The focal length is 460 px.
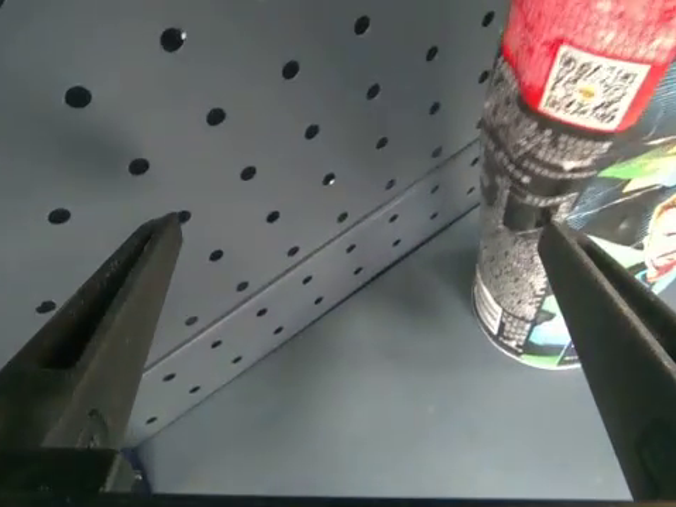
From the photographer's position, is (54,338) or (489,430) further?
(489,430)

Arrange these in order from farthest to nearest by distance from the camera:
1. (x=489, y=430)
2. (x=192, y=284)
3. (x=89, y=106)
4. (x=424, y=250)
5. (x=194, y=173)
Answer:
(x=424, y=250) → (x=489, y=430) → (x=192, y=284) → (x=194, y=173) → (x=89, y=106)

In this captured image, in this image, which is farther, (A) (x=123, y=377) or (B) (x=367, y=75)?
(B) (x=367, y=75)

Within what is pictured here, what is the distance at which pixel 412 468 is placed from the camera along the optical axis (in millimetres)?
196

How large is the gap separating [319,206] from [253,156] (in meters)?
0.043

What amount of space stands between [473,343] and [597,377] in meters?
0.119

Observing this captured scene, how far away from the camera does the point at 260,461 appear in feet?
0.681

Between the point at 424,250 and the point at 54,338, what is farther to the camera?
the point at 424,250

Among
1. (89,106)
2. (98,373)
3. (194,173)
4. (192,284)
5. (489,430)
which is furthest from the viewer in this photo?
(489,430)

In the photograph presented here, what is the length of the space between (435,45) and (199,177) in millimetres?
89

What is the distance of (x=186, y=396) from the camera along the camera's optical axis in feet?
0.715

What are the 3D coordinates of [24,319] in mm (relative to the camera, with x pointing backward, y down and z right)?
(-134, 20, -94)

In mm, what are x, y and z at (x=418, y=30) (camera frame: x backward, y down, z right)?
(-146, -70, 25)

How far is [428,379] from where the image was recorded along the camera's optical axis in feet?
0.704

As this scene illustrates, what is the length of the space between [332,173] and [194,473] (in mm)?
152

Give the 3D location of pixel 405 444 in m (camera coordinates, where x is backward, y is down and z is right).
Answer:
(-0.202, 0.084, 0.030)

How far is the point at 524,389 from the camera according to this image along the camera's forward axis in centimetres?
20.4

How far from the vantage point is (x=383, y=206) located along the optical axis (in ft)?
0.673

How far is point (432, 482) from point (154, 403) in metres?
0.127

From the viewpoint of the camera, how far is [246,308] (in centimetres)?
19.7

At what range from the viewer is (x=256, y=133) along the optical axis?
0.450ft

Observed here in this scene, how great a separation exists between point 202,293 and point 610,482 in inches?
6.91

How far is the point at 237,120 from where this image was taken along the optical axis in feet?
0.429
